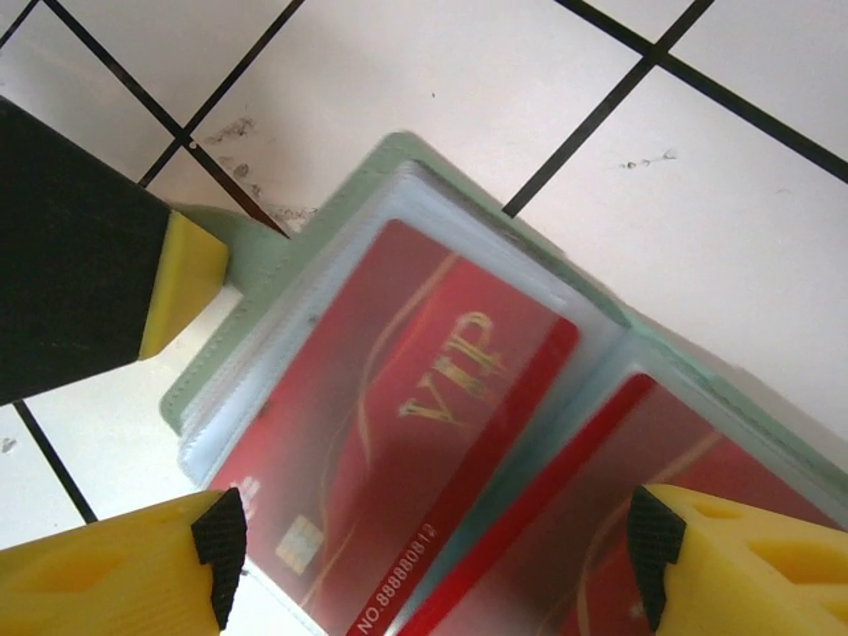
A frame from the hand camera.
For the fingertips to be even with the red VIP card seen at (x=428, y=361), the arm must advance 3.3 cm.
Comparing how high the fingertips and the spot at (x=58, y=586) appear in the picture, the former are higher.
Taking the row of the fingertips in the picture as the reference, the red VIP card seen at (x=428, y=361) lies above it.
